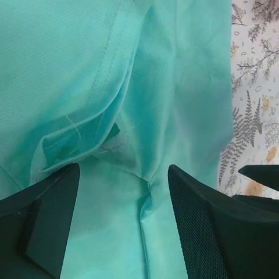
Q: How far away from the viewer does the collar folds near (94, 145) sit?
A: 5.8 inches.
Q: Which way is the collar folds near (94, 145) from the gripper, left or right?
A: Pretty sure it's left.
